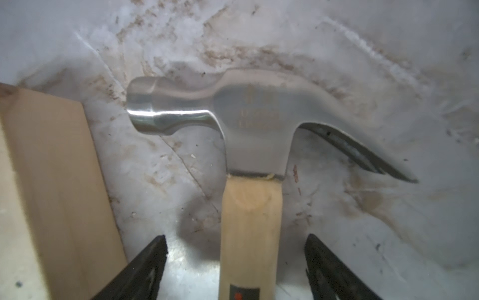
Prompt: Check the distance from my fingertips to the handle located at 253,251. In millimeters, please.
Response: The fingertips are 25 millimeters from the handle located at 253,251.

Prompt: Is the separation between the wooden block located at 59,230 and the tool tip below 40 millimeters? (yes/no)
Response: no

